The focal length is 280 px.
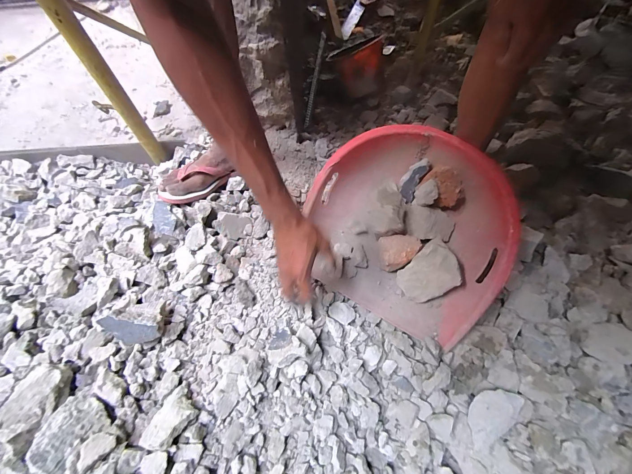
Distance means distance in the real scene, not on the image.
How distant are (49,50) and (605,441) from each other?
1994 millimetres

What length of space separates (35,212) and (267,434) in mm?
807

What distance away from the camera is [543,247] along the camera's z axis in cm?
74.3

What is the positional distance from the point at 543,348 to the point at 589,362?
0.414ft

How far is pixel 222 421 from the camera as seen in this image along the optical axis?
438 millimetres

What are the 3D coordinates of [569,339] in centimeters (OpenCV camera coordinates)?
(55.4, 22.4, 60.9)

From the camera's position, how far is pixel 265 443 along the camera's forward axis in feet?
1.486

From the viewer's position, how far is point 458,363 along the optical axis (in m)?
0.560

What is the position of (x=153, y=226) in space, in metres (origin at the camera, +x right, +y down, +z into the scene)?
(-0.348, -0.022, 0.596)

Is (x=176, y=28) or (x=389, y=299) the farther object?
(x=389, y=299)

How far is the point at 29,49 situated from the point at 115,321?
4.333 ft

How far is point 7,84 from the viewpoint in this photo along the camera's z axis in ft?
3.207

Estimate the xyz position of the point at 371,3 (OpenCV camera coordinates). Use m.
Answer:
(0.311, -1.303, 1.550)

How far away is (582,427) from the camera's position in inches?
21.08

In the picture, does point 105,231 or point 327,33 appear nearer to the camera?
point 105,231

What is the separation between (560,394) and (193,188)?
2.809ft

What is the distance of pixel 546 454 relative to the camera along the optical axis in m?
0.502

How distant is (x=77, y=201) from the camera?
712 mm

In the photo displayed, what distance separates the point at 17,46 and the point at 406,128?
1551 millimetres

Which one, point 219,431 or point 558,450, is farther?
point 558,450

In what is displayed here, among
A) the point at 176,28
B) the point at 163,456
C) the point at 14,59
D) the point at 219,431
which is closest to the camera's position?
the point at 176,28

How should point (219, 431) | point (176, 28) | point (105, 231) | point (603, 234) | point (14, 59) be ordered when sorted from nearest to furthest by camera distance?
point (176, 28) < point (219, 431) < point (105, 231) < point (603, 234) < point (14, 59)

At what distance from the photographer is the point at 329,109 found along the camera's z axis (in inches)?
43.59
